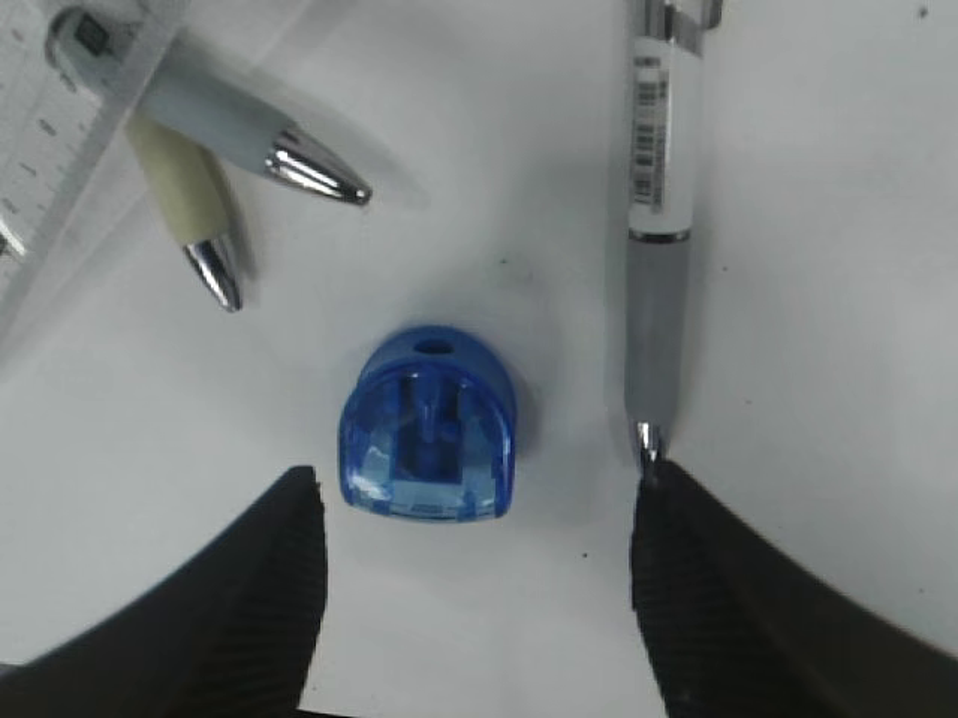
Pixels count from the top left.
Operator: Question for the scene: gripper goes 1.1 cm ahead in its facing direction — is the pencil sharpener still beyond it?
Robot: Yes
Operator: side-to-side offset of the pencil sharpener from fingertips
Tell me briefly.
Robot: Looks like 0.9 cm to the left.
